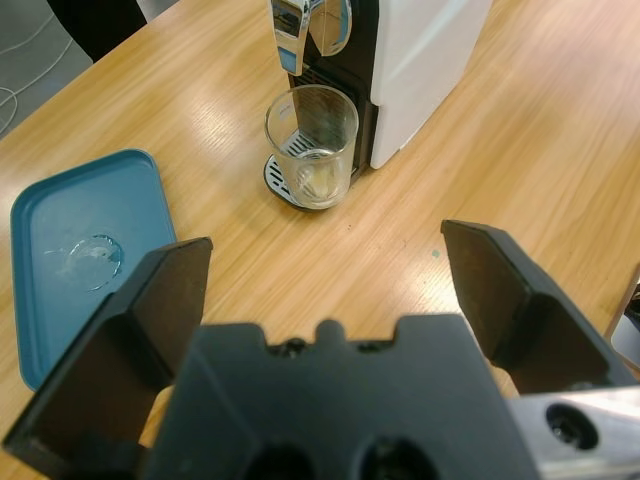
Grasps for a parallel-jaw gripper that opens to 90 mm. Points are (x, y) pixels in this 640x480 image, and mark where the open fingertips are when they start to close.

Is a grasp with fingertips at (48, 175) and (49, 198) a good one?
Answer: Yes

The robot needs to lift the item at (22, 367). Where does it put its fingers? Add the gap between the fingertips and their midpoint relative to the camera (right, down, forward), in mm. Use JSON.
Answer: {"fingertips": [[5, 284], [40, 272]], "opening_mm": 42, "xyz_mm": [-324, 20, 308]}

